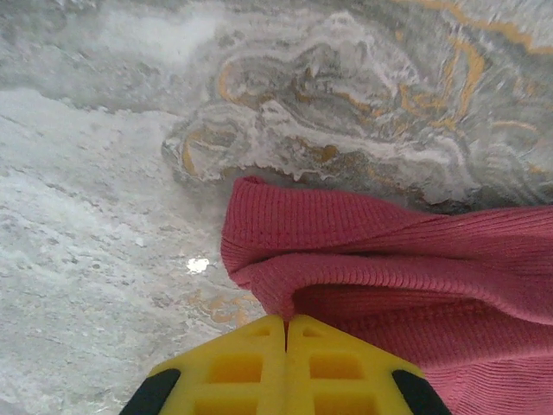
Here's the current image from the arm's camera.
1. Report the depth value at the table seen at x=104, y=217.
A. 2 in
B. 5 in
B.
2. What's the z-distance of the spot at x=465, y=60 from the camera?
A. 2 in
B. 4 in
B.
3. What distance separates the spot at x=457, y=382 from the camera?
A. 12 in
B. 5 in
B.
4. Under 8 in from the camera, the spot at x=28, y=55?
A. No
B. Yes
B.
